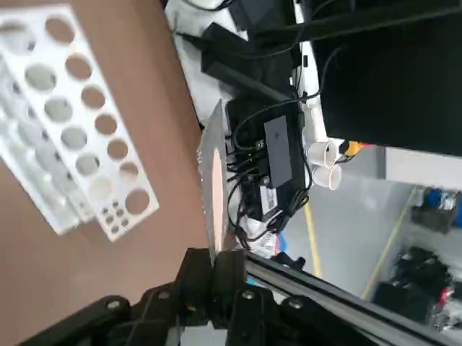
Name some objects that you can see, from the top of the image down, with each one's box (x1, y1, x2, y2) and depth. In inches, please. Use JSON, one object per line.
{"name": "black monitor", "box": [315, 14, 462, 156], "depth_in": 20.6}
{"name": "black power adapter", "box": [178, 23, 301, 102], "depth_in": 18.1}
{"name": "black cable", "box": [175, 27, 305, 60], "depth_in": 17.4}
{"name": "black cable", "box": [232, 47, 343, 151], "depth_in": 19.2}
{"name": "black cable", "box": [247, 136, 313, 242], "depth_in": 25.6}
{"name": "white paper cup", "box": [308, 141, 339, 168], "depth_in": 28.1}
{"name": "white paper cup", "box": [313, 165, 342, 190], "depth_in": 29.7}
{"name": "black cable", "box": [236, 189, 253, 249], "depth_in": 23.1}

